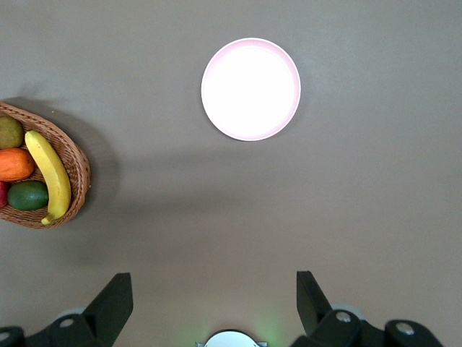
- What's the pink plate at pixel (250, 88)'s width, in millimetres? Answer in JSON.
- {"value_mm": 198}
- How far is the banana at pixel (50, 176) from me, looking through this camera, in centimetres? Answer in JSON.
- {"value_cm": 58.5}
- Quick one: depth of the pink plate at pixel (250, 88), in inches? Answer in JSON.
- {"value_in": 22.3}
